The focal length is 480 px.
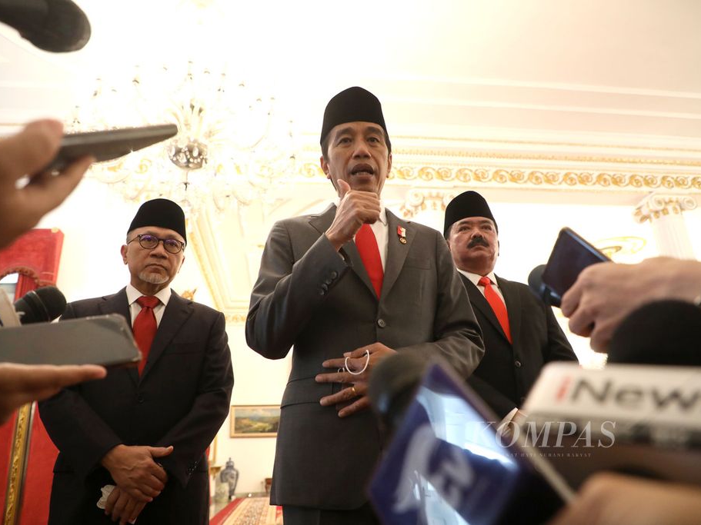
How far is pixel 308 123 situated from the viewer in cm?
572

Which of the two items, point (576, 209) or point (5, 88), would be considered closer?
point (5, 88)

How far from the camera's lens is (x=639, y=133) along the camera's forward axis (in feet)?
20.6

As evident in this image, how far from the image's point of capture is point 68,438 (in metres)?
1.70

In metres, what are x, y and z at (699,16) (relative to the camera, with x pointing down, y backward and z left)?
(-2.31, -4.49, -3.28)

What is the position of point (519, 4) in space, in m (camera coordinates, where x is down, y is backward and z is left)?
(-2.32, -4.29, -1.52)

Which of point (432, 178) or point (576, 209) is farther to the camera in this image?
point (576, 209)

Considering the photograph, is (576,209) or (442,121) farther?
(576,209)

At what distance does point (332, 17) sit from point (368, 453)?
13.8 ft

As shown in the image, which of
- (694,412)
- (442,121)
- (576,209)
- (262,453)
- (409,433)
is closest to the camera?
(694,412)

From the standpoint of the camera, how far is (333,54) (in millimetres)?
4886

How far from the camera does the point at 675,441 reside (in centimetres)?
29

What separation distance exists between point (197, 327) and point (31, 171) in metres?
1.73

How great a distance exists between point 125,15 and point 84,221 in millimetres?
2859

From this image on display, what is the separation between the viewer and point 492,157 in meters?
6.11

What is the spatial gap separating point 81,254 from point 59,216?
1.90 feet

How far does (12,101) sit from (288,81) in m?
3.17

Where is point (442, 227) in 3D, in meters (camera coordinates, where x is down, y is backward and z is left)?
(-0.42, -5.74, -1.10)

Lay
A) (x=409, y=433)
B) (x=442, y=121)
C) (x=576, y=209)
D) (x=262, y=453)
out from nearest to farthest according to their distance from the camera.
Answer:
(x=409, y=433) → (x=442, y=121) → (x=576, y=209) → (x=262, y=453)

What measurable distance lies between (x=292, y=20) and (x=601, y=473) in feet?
15.9

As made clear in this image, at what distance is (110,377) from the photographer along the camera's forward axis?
190 cm

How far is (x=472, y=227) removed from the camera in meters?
2.48

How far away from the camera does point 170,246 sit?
7.78 feet
